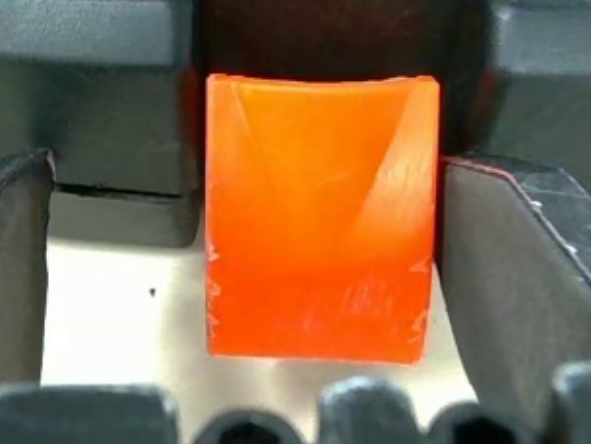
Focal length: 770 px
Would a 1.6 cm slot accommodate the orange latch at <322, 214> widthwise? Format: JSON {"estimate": false}
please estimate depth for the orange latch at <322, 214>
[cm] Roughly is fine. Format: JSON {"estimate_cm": 10}
